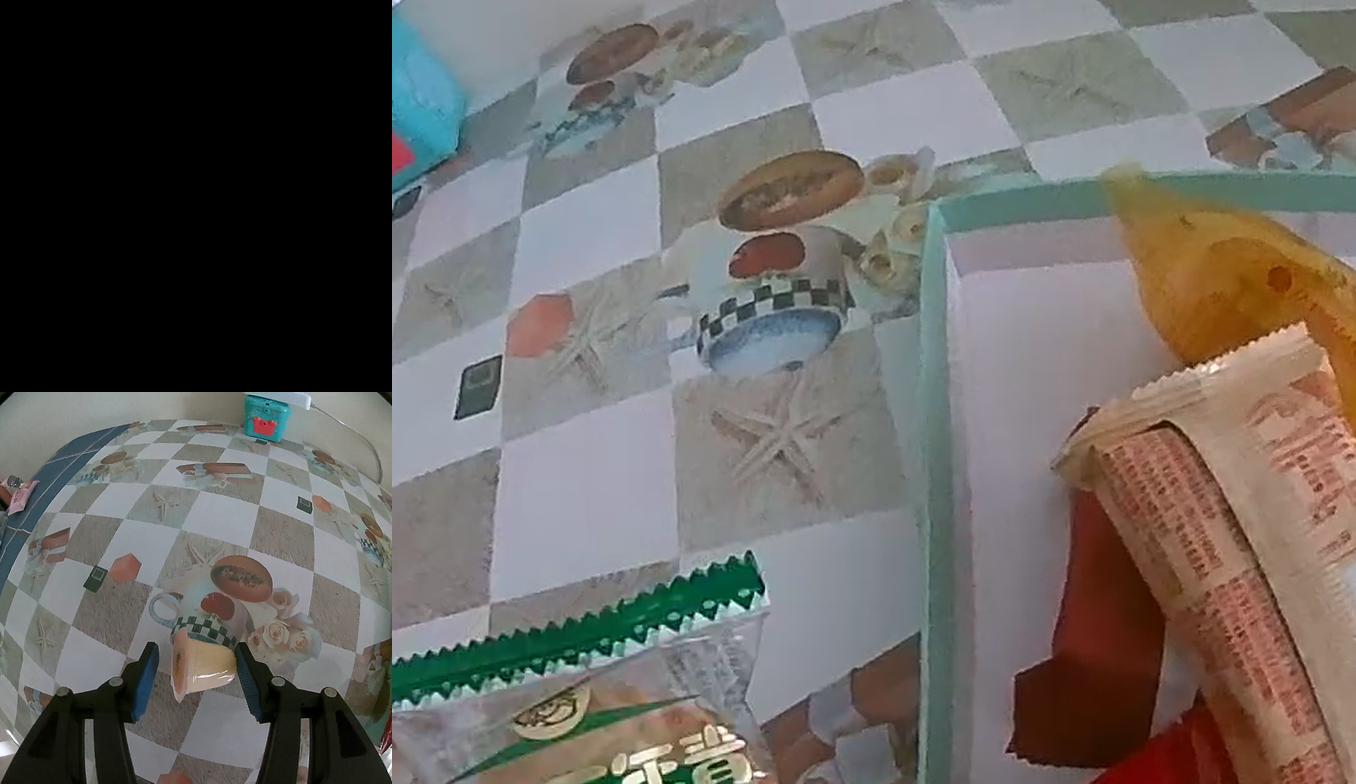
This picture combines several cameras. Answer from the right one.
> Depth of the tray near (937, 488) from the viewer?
195 mm
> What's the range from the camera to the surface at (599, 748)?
96 mm
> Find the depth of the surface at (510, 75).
419 mm
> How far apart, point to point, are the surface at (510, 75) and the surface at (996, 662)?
411 mm
